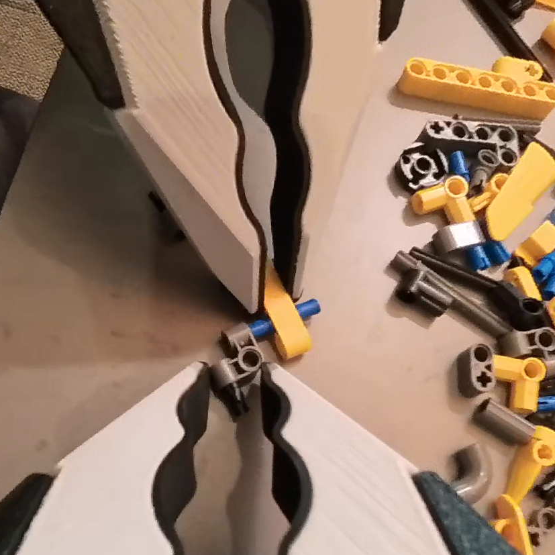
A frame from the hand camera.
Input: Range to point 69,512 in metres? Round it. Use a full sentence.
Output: Point 69,512 lies at roughly 0.08 meters from the camera.
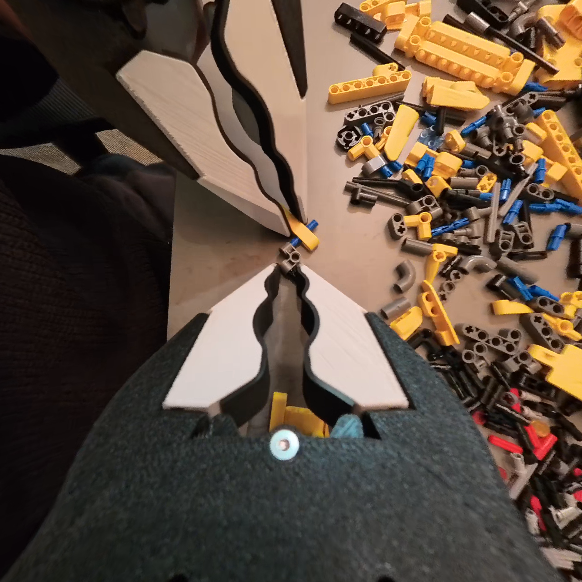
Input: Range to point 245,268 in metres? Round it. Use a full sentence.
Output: Point 245,268 lies at roughly 0.16 meters from the camera.
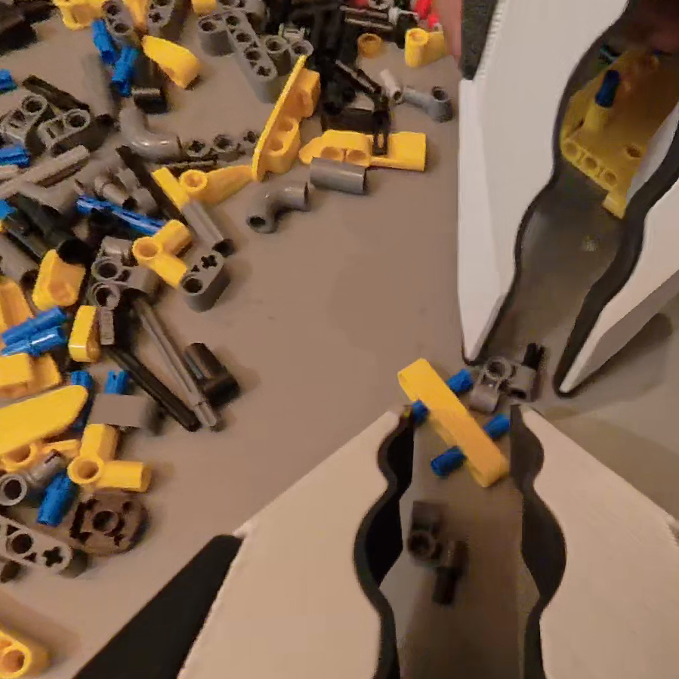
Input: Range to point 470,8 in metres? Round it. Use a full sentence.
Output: Point 470,8 lies at roughly 0.14 meters from the camera.
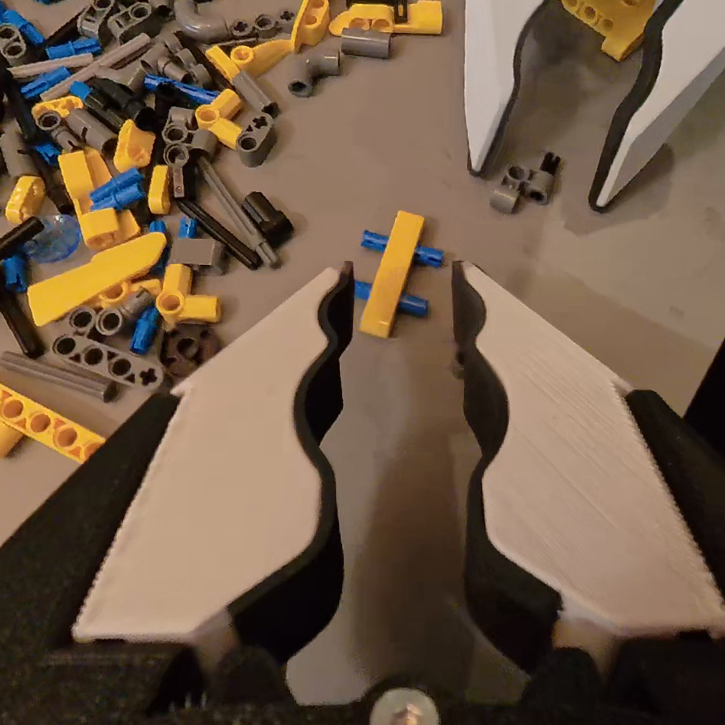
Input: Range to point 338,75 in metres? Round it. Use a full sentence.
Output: Point 338,75 lies at roughly 0.20 meters from the camera.
